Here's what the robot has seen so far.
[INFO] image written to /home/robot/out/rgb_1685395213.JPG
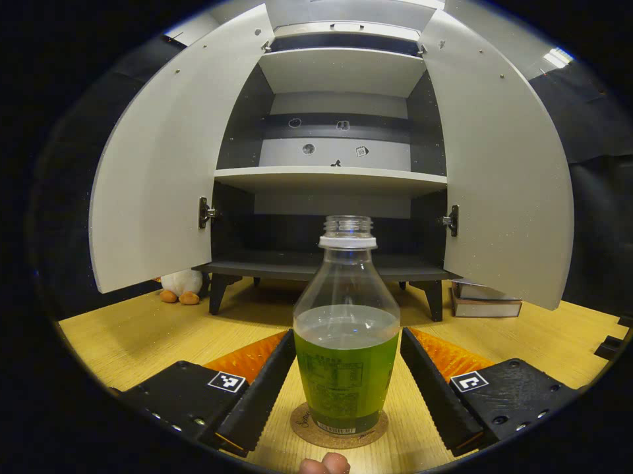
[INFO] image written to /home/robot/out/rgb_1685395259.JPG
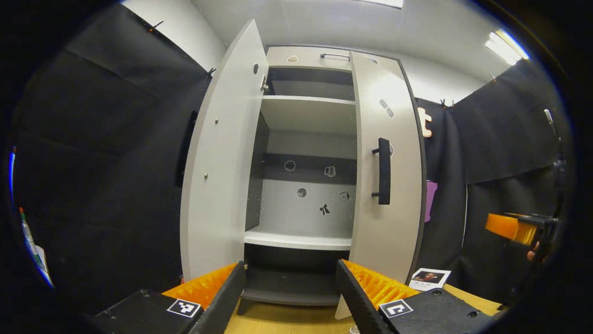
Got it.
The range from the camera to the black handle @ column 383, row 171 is 382 millimeters.
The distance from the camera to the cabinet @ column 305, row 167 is 713 millimeters.
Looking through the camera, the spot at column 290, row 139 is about 731 millimeters away.
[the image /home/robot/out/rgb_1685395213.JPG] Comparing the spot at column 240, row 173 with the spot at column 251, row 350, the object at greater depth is the spot at column 240, row 173.
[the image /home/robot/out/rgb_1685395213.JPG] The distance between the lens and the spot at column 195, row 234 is 314 millimeters.
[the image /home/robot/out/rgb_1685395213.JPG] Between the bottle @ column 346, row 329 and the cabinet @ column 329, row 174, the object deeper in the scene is the cabinet.
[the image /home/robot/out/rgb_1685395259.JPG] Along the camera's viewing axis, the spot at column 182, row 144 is 993 millimeters out.
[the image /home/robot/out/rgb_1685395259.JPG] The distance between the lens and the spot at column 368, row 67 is 493 millimeters.
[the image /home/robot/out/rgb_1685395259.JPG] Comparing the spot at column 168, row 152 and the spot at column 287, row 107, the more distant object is the spot at column 168, row 152.
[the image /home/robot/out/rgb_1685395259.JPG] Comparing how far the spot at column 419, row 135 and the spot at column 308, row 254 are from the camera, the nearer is the spot at column 419, row 135.
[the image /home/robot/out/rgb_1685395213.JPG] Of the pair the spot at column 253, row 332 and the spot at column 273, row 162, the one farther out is the spot at column 273, row 162.
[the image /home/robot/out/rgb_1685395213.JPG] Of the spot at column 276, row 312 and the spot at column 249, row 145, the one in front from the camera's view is the spot at column 276, row 312.
